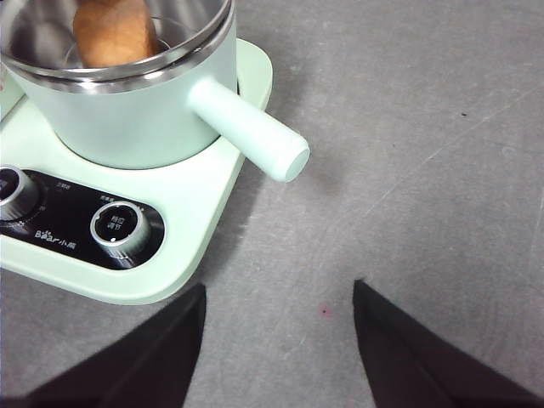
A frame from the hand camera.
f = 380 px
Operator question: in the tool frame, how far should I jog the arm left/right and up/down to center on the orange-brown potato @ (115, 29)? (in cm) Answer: Left by 10.3 cm; up by 8.6 cm
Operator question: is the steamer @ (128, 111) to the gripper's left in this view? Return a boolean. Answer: True
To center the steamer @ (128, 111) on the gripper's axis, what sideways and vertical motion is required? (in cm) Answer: Left by 9.4 cm; up by 3.9 cm
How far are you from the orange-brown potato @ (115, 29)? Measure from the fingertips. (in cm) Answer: About 20.9 cm
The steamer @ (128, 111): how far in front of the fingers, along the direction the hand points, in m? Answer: About 0.139 m
